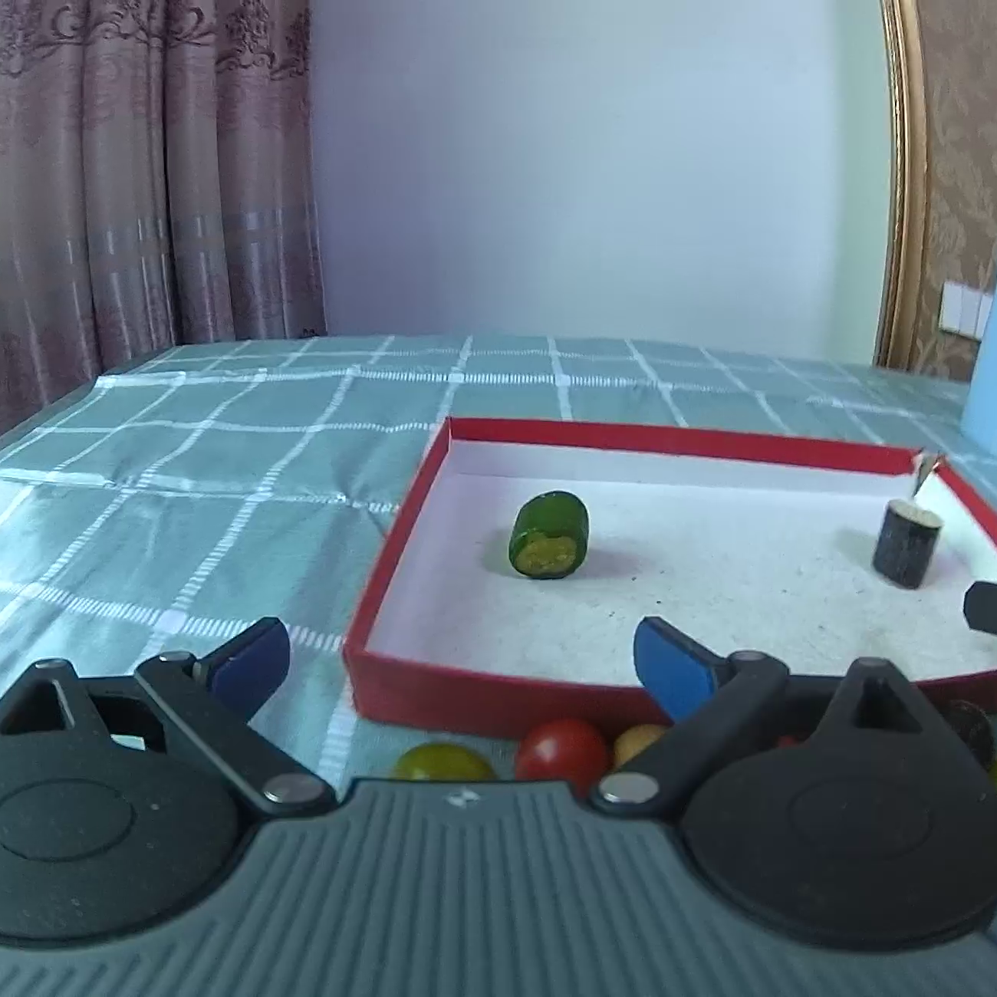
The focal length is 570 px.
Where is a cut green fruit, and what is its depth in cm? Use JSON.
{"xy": [548, 541], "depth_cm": 23.3}
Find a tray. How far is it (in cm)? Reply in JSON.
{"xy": [745, 537], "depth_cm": 26.7}
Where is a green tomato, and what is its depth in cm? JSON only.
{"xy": [429, 763], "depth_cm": 13.2}
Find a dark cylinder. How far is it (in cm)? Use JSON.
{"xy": [910, 528], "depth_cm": 21.6}
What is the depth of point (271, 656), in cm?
12.7
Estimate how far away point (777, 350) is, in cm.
99.7
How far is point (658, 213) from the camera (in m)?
0.97
